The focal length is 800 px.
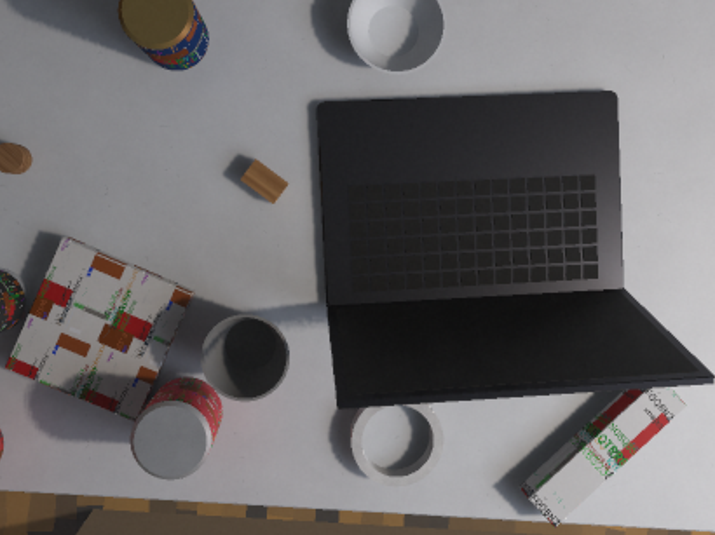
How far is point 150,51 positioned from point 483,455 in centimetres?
53.7

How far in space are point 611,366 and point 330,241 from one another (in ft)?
1.004

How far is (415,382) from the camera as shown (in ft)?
2.240

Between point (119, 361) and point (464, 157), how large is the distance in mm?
411

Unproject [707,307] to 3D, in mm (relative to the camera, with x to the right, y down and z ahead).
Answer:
(385, 44, 882)

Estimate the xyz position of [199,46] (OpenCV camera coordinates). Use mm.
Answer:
(-153, -215, 776)

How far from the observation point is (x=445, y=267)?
2.774ft

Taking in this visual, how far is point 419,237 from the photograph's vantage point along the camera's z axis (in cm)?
84.1

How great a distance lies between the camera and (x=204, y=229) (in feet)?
2.749

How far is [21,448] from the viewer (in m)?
0.843

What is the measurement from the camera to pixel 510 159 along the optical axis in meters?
0.842

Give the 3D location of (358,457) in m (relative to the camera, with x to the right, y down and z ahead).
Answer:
(0.001, 0.198, 0.843)

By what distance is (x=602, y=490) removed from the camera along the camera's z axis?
35.03 inches

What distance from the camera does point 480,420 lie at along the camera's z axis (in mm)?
874

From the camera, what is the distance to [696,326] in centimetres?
88.3

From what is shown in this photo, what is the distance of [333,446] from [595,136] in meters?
0.432

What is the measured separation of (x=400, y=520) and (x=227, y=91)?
1.195 metres
